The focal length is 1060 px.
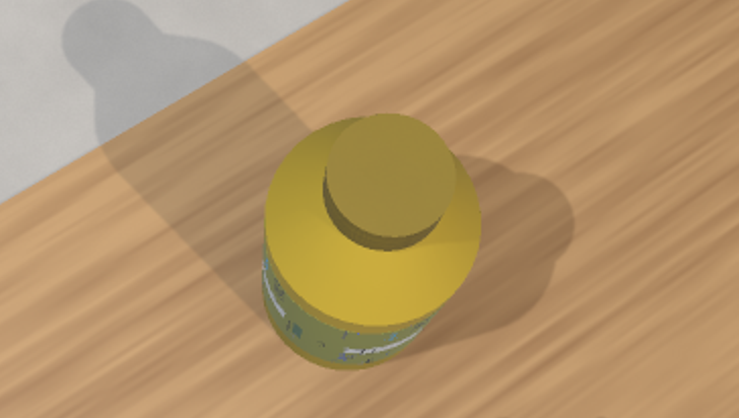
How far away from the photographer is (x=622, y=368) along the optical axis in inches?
14.11

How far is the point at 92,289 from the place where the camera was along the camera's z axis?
347 mm

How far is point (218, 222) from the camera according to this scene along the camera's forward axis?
14.08 inches

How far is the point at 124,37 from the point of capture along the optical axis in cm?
37.4

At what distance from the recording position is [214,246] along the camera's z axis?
355mm

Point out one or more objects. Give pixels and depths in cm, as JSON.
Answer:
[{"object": "bottle", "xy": [366, 238], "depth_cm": 24.3}]
